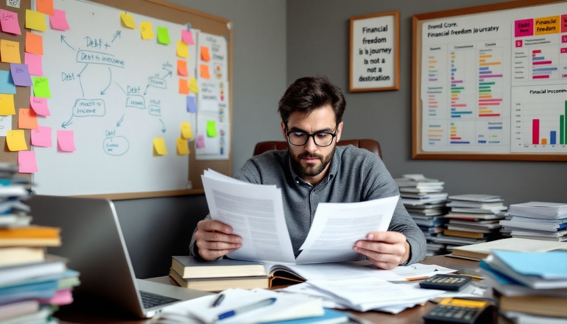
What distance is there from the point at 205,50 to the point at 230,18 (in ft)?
1.03

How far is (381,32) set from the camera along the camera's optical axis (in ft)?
9.58

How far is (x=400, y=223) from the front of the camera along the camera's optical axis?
5.26 ft

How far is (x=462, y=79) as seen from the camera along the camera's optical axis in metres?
2.68

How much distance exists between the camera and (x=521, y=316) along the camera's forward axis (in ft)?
2.65

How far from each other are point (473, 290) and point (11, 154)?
158 centimetres

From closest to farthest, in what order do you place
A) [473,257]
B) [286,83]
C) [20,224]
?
1. [20,224]
2. [473,257]
3. [286,83]

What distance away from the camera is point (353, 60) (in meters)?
3.02

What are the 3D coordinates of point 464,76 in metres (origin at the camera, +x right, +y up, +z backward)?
(0.96, 0.46, -2.68)

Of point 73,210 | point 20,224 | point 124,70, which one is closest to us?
point 20,224

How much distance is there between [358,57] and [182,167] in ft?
4.12

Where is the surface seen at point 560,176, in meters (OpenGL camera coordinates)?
(1.34, -0.07, -2.43)

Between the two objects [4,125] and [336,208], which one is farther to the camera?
[4,125]

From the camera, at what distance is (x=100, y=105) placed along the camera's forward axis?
6.95ft

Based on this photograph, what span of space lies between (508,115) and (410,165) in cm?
57

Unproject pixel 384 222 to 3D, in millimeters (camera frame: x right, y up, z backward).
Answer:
(262, -156, -1306)

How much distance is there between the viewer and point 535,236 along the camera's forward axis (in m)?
2.16

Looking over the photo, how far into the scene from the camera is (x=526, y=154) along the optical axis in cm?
250

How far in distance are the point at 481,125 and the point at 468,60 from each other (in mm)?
353

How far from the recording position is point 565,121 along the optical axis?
241cm

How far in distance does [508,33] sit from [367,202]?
1.81 metres

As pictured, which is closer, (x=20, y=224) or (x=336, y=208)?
(x=20, y=224)

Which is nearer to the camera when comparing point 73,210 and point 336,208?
point 73,210
